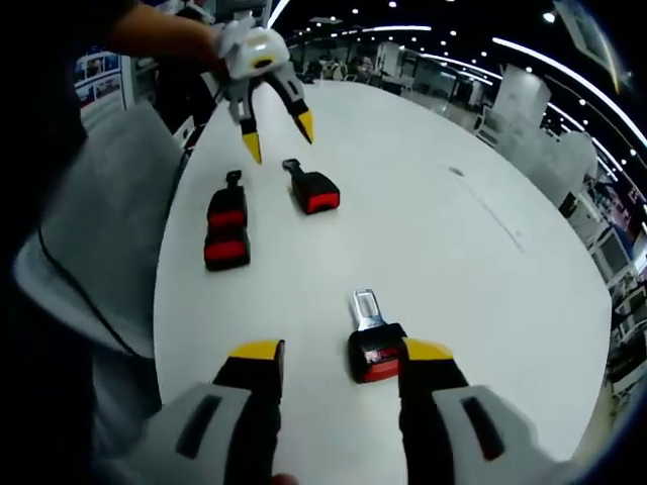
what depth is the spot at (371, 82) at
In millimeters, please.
3660
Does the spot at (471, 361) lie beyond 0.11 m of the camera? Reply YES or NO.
YES
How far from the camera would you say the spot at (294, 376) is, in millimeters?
156
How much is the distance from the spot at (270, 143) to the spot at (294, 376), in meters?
0.439
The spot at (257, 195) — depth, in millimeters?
298
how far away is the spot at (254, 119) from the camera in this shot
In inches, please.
9.2
